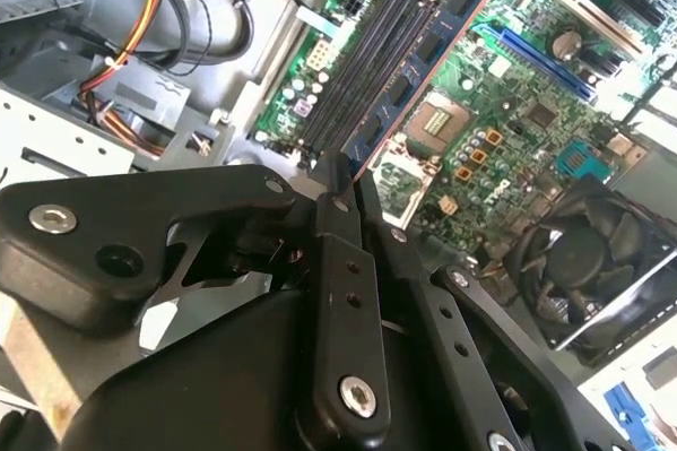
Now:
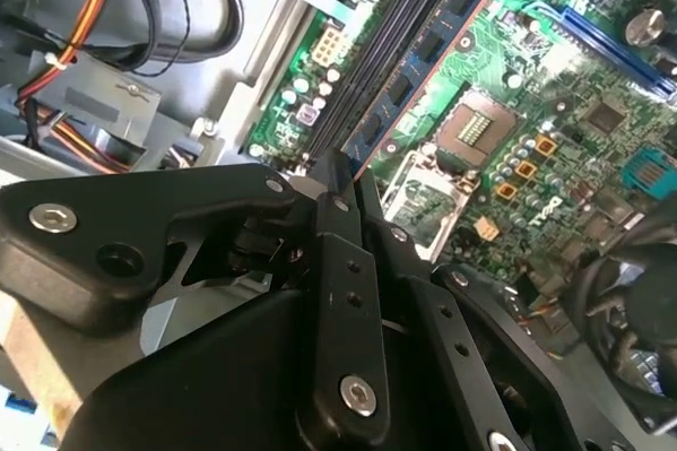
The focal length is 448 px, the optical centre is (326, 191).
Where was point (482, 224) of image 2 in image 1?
[444, 201]
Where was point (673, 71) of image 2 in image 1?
[589, 79]
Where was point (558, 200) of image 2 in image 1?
[507, 182]
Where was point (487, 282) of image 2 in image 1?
[451, 252]
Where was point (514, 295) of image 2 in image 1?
[474, 264]
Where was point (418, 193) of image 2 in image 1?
[392, 174]
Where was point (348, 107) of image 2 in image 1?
[335, 103]
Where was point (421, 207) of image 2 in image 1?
[394, 186]
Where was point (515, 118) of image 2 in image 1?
[469, 114]
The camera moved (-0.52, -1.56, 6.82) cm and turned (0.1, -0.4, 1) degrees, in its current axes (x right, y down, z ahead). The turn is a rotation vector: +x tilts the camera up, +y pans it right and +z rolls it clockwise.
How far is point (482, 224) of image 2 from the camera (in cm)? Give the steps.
In image 1: (444, 201)
Lens distortion: small
Without the rotation = (444, 201) rotated by (-0.1, 0.4, -1) degrees = (448, 200)
Parallax in x = 448 - 482 = -34 px
Pixels from centre = 448 - 326 = 122 px
Depth = (focal length * move right - pixels from centre * move ahead) / parallax = (448 * (-0.52) - 122 * 6.82) / (-34) = (-232.96 - 832.04) / (-34) = -1065 / (-34) = 31.3 cm
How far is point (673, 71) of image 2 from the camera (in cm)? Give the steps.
In image 1: (589, 79)
Lens distortion: small
Without the rotation = (589, 79) rotated by (-0.1, 0.4, -1) degrees = (591, 75)
Parallax in x = 591 - 673 = -82 px
Pixels from centre = 591 - 326 = 265 px
Depth = (focal length * move right - pixels from centre * move ahead) / parallax = (448 * (-0.52) - 265 * 6.82) / (-82) = (-232.96 - 1807.3) / (-82) = -2040.26 / (-82) = 24.9 cm
